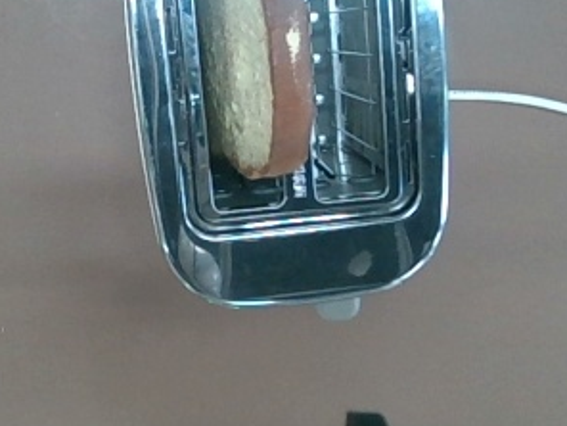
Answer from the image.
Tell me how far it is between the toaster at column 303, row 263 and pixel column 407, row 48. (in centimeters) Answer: 12.0 centimeters.
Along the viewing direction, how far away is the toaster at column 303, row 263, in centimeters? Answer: 39.0 centimeters.
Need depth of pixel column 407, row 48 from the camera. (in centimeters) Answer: 37.5 centimeters.
